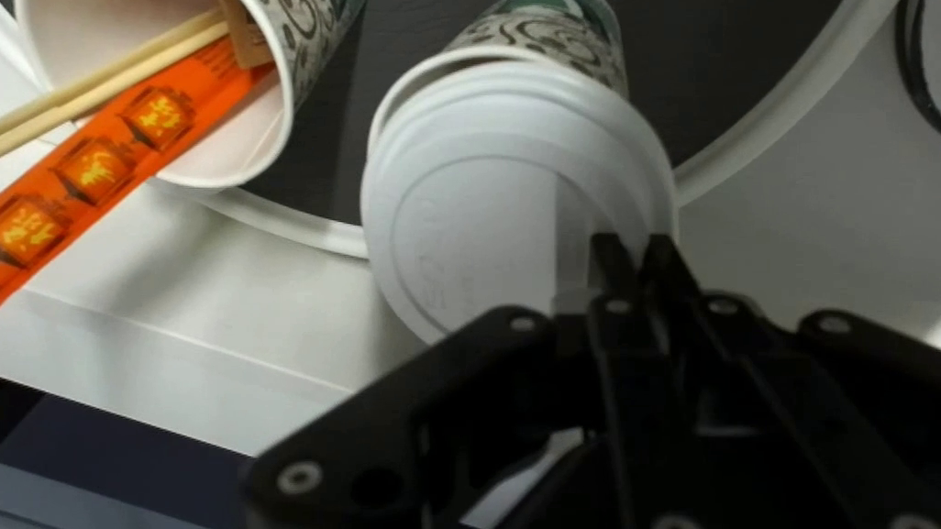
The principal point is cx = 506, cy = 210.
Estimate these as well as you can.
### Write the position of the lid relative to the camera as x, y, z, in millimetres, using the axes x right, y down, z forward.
(-6, 2, 177)

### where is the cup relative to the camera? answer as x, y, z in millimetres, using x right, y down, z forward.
(17, -57, 214)

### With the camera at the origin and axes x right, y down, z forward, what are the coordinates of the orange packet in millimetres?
(-133, -11, 216)

